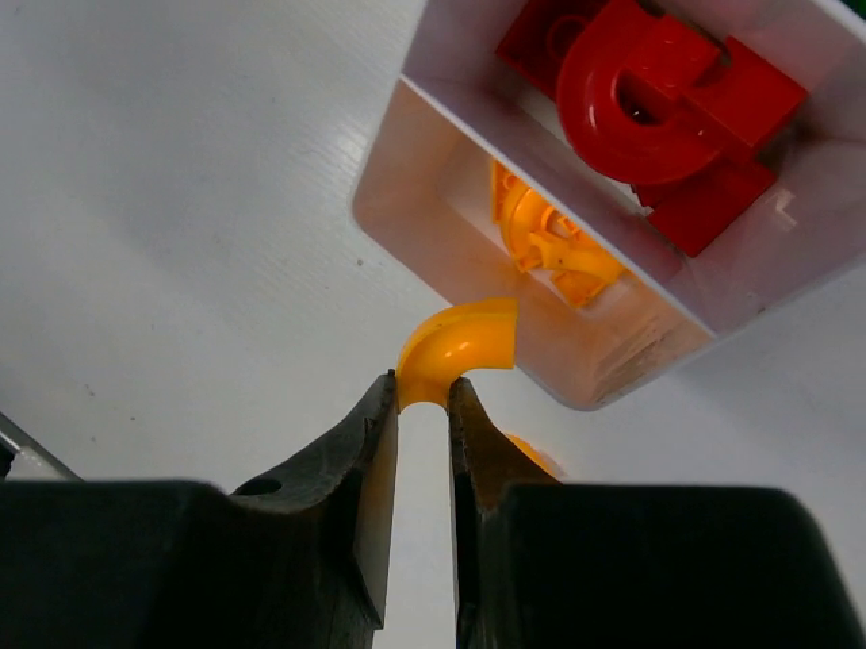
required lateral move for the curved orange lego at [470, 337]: Right.
